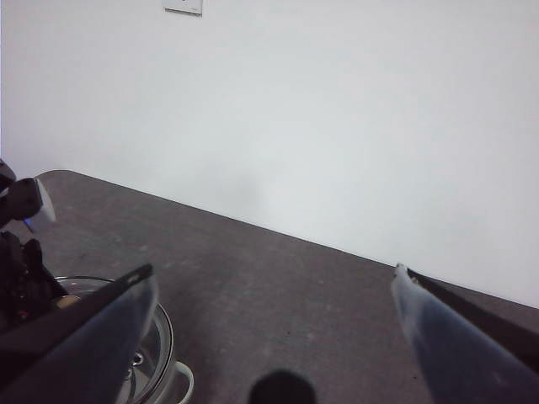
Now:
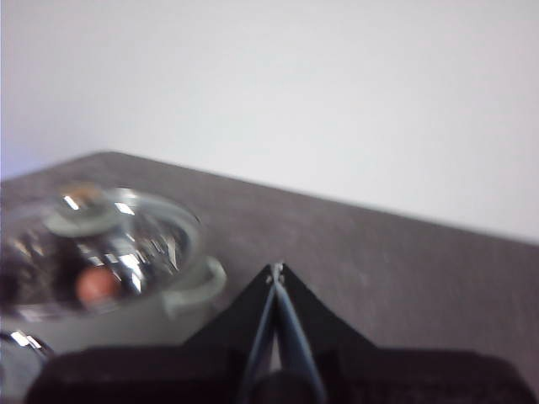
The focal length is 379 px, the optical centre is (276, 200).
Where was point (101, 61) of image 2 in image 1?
[52, 84]
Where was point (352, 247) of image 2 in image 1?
[301, 295]
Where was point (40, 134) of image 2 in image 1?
out of view
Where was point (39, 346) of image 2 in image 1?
out of view
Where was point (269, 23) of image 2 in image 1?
[229, 75]
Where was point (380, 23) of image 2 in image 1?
[333, 93]
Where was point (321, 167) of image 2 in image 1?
[275, 207]
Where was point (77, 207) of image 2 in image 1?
hidden
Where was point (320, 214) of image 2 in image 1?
[273, 255]
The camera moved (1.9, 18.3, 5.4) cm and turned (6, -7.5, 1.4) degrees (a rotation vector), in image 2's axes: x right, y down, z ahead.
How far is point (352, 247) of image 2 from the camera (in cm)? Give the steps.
Match in image 1: (301, 295)
Lens distortion: small
Without the rotation = (301, 295) rotated by (-6, 7.5, -1.4) degrees = (356, 339)
Parallax in y = 339 - 247 = 92 px
Pixels from centre = 339 - 200 = 139 px
Depth = (focal length * move down - pixels from centre * move ahead) / parallax = (379 * 18.3 - 139 * 5.4) / 92 = (6935.7 - 750.6) / 92 = 6185.1 / 92 = 67.2 cm
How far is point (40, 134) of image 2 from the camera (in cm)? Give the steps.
Match in image 1: out of view, so can't triangulate
Depth by eye ~ 116.2 cm
